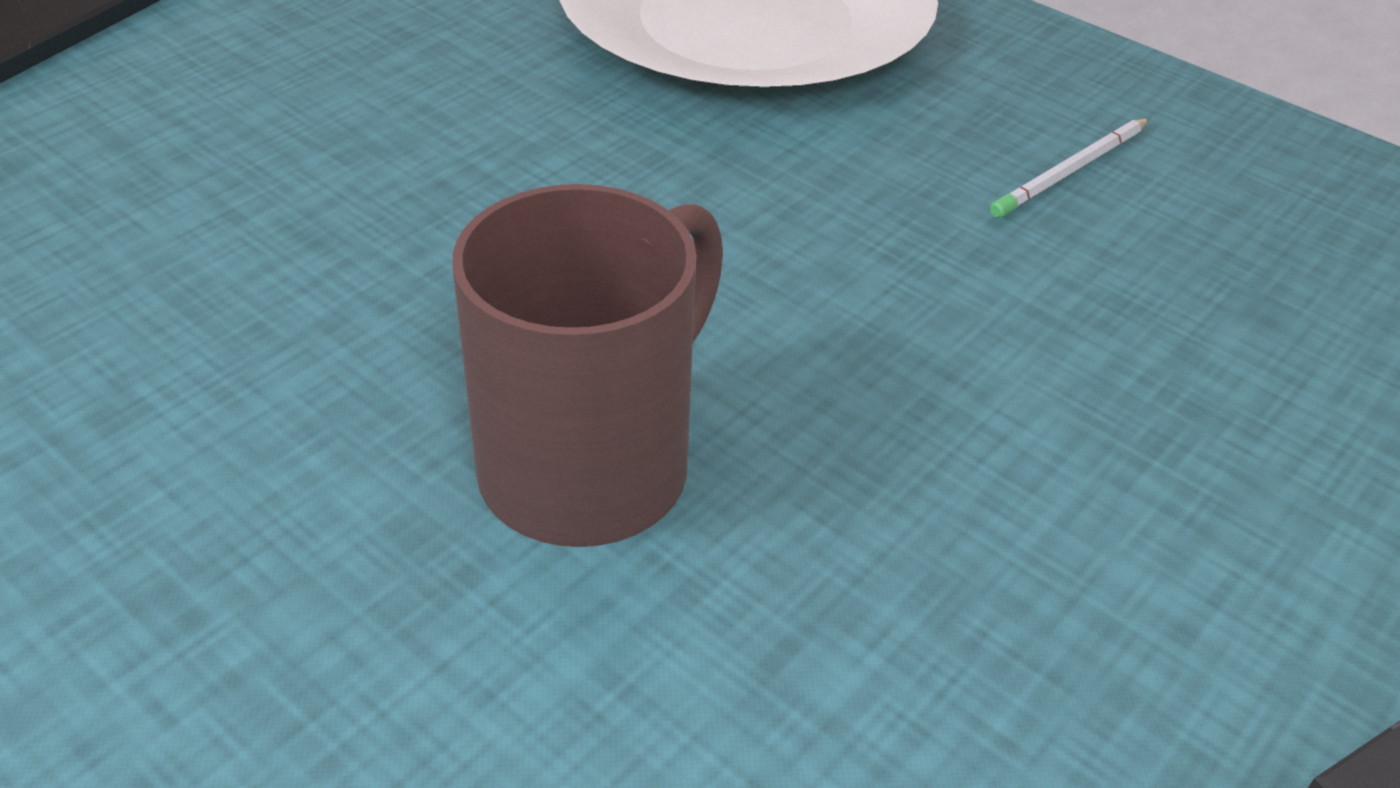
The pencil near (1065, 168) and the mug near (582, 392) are 11.9 in apart.
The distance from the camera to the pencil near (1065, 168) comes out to 23.9 in.
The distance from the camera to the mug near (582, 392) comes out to 15.8 in.
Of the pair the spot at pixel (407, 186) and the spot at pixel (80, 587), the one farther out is the spot at pixel (407, 186).
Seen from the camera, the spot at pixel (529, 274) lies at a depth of 17.8 in.
